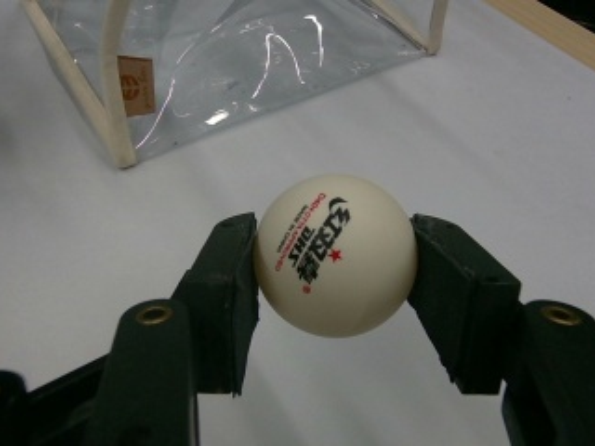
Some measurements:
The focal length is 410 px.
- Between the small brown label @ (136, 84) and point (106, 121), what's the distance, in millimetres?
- 40 millimetres.
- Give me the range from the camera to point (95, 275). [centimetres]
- 19 centimetres.
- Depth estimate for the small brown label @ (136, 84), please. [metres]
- 0.21 metres.
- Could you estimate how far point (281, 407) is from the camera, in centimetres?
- 16 centimetres.
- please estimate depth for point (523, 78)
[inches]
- 12 inches.
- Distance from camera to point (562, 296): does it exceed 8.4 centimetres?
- Yes.
